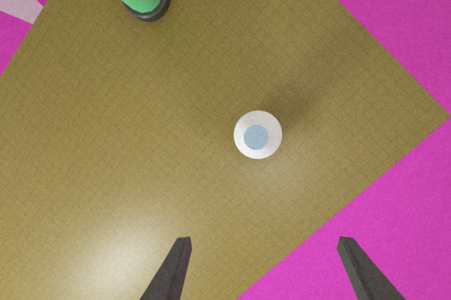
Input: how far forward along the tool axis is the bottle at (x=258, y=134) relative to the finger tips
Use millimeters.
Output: 166 mm or so.
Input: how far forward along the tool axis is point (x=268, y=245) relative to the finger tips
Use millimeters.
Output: 257 mm or so.
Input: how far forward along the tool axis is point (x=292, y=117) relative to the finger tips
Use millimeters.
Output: 342 mm or so.
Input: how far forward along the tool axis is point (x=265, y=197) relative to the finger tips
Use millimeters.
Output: 293 mm or so.
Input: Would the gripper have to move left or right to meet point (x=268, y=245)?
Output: The answer is right.
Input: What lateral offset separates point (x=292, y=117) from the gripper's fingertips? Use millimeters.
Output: My estimate is 82 mm to the right.
